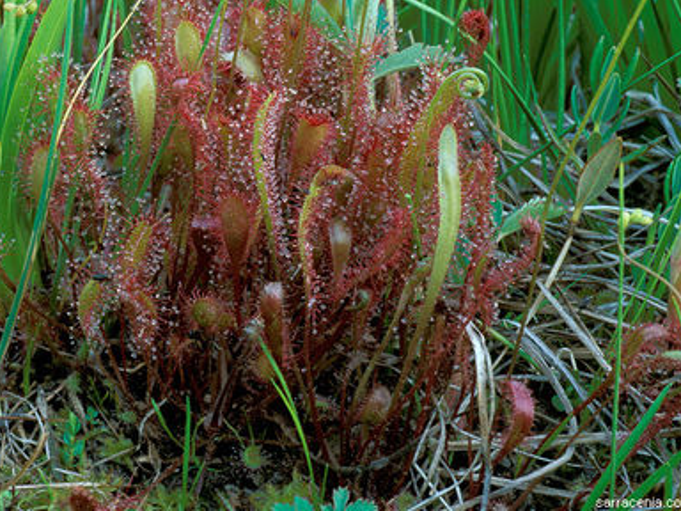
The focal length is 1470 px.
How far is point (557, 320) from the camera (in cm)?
31.8
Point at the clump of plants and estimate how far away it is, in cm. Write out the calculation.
Pixel: (277, 227)
Edges: (117, 71), (454, 408)
Size in the image = sqrt((454 - 117)^2 + (408 - 71)^2) = 477 px
True size ≈ 9.5 cm
Distance from the camera = focal length * true size / size in the image = 1470 * 9.5 / 477 = 29.3 cm
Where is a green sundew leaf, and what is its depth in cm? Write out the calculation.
Pixel: (446, 213)
Edges: (428, 313), (453, 126)
Size in the image = sqrt((453 - 428)^2 + (313 - 126)^2) = 189 px
True size ≈ 3.3 cm
Distance from the camera = focal length * true size / size in the image = 1470 * 3.3 / 189 = 25.7 cm
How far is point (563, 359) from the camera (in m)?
0.32
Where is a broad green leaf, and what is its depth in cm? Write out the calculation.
Pixel: (525, 213)
Edges: (497, 231), (557, 204)
Size in the image = sqrt((557 - 497)^2 + (231 - 204)^2) = 66 px
True size ≈ 1.3 cm
Distance from the camera = focal length * true size / size in the image = 1470 * 1.3 / 66 = 29.0 cm
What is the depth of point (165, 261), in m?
0.30
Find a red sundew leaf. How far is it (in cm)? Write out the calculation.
Pixel: (516, 416)
Edges: (495, 463), (522, 384)
Size in the image = sqrt((522 - 495)^2 + (463 - 384)^2) = 83 px
True size ≈ 1.5 cm
Distance from the camera = focal length * true size / size in the image = 1470 * 1.5 / 83 = 26.6 cm
